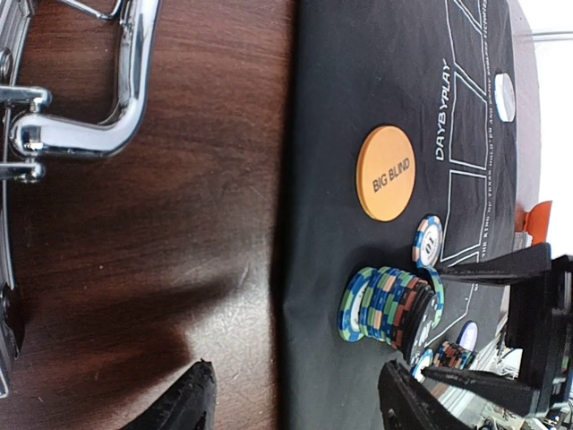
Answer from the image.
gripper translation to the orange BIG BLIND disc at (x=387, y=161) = right: 4.3 centimeters, up: 5.5 centimeters and forward: 8.0 centimeters
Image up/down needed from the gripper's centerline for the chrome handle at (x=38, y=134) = up
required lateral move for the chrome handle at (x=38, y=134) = left
